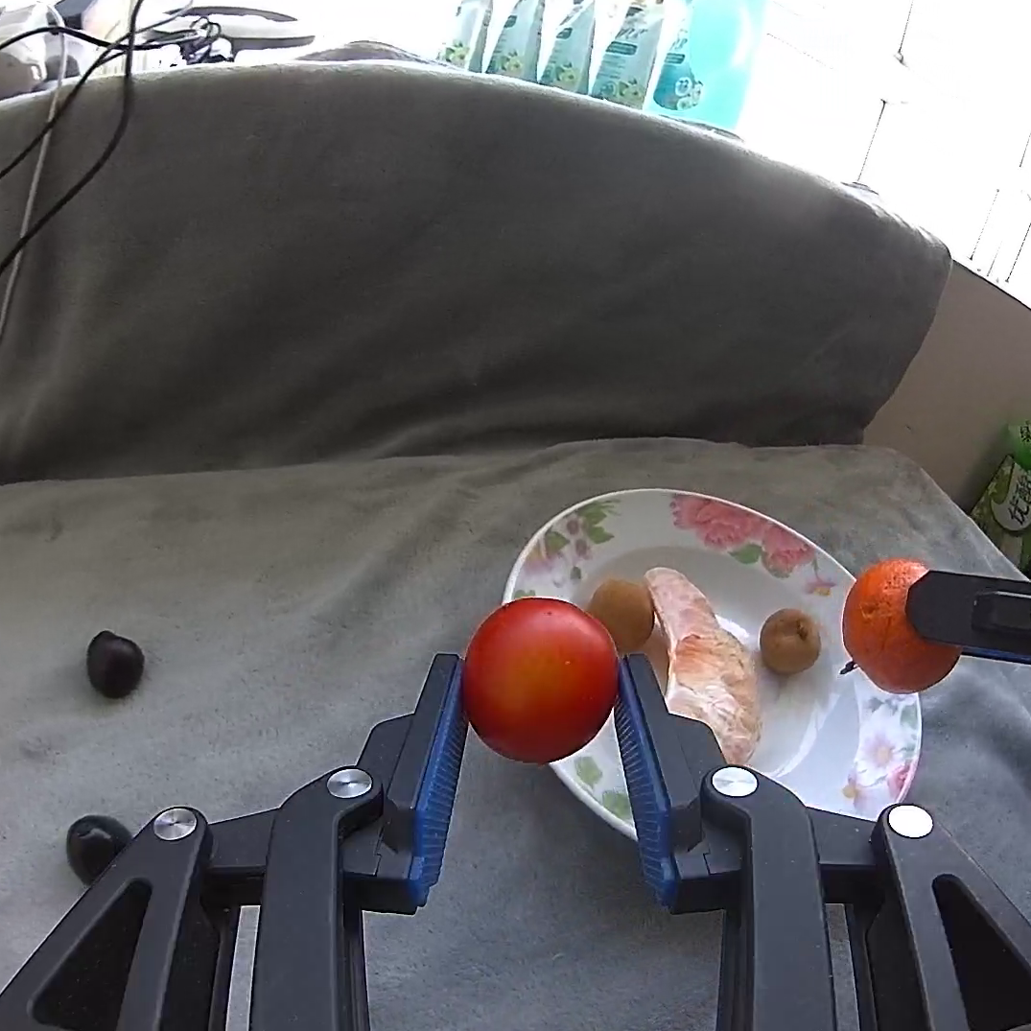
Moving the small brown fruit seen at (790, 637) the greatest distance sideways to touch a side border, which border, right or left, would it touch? left
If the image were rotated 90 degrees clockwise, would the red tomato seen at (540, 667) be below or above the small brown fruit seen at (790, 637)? above
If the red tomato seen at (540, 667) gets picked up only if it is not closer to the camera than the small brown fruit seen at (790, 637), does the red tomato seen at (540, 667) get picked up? no
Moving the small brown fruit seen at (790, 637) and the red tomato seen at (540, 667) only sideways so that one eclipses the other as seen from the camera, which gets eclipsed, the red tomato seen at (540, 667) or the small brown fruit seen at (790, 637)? the small brown fruit
